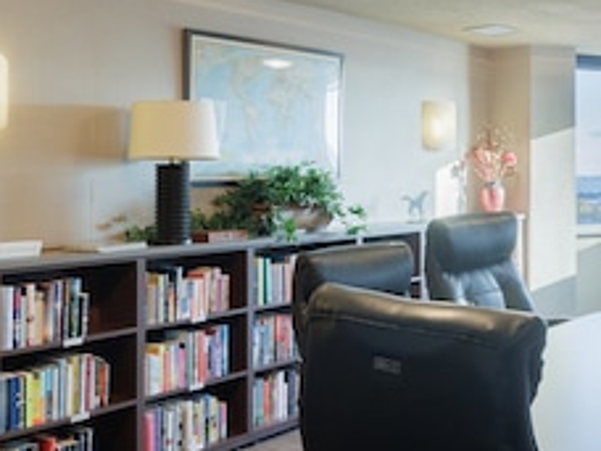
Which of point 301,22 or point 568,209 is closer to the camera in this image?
point 301,22

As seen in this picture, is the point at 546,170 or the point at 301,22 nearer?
the point at 301,22

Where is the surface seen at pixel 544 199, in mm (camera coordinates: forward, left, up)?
(6204, -1912, 210)

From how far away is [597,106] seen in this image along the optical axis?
6.66 m

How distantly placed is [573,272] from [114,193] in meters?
3.73

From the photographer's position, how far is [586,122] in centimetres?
666

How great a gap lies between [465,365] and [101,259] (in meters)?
2.68

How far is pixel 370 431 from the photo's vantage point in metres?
1.43

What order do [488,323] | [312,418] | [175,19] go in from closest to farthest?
[488,323] < [312,418] < [175,19]

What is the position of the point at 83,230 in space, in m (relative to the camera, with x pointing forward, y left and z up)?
(4.21, 0.97, -0.03)

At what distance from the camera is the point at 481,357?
49.4 inches

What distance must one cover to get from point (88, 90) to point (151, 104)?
13.4 inches

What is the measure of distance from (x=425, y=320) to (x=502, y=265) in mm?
2414

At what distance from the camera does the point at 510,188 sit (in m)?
6.24

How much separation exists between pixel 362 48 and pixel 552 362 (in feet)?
10.6

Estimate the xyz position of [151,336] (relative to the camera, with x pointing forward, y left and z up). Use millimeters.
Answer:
(4125, 656, -523)

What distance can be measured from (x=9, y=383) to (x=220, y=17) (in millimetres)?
2175

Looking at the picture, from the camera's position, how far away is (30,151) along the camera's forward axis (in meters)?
4.04

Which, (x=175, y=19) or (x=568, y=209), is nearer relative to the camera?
(x=175, y=19)

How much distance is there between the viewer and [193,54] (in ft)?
14.8

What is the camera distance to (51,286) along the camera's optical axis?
370cm

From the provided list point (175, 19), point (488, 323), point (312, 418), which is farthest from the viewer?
point (175, 19)

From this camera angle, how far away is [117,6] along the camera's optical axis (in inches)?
169
